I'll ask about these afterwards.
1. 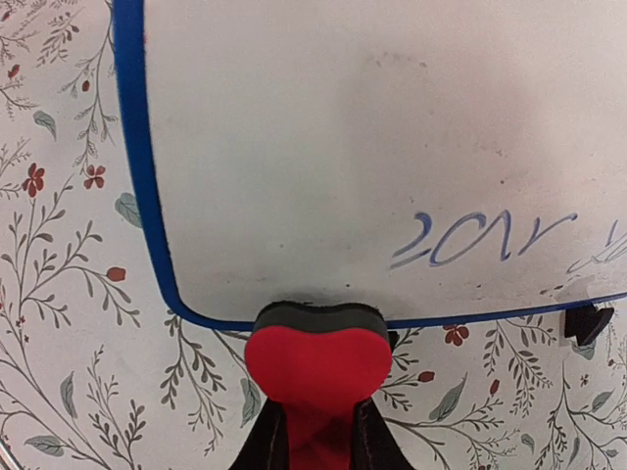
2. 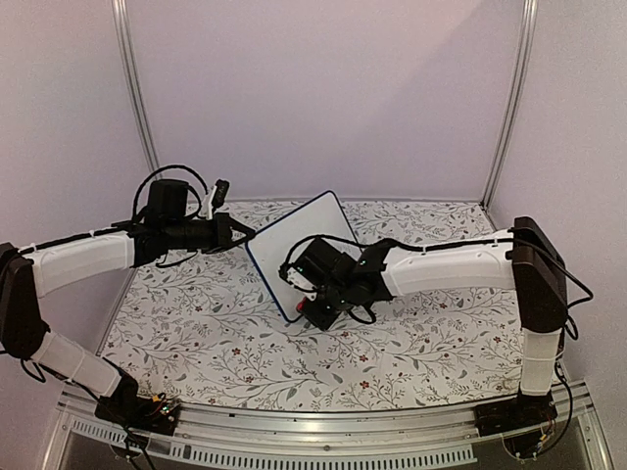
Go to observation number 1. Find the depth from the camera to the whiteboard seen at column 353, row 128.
6.3 cm.
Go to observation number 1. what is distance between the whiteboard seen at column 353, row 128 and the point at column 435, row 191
2.7 cm.
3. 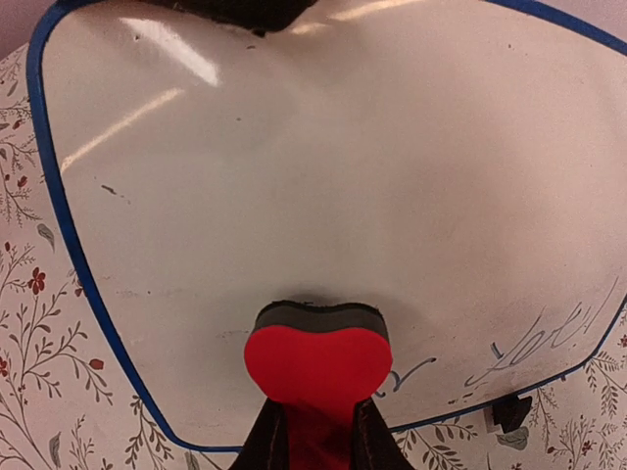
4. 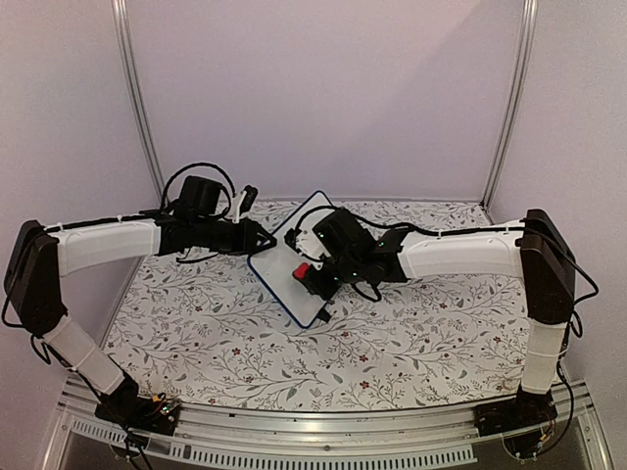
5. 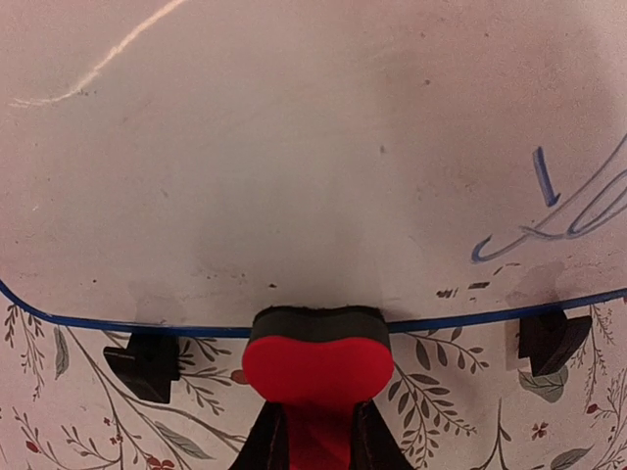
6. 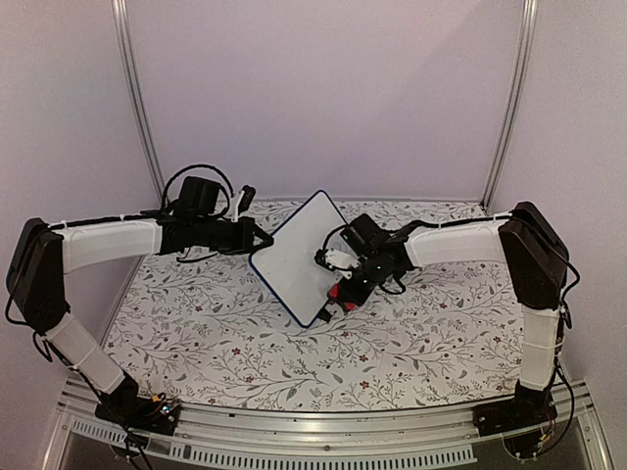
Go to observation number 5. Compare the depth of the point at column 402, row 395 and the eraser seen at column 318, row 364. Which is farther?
The point at column 402, row 395.
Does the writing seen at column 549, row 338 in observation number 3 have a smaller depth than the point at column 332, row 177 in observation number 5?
No.
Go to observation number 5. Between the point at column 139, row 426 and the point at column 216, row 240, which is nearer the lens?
The point at column 216, row 240.
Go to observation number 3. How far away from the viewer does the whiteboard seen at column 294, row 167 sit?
8.7 cm.
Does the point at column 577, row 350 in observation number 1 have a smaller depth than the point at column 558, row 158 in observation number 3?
No.
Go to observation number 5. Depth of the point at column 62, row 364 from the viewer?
11.8 cm.
